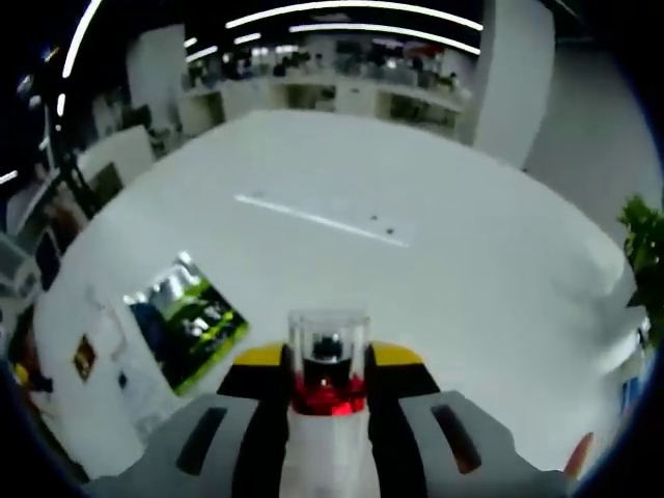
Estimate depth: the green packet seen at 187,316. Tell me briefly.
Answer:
The depth is 20.4 cm.
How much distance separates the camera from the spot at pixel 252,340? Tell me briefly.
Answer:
19.6 cm.
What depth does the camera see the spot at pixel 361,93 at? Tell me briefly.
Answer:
Its depth is about 172.9 cm.
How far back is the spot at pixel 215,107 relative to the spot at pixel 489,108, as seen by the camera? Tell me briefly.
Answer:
by 101.4 cm
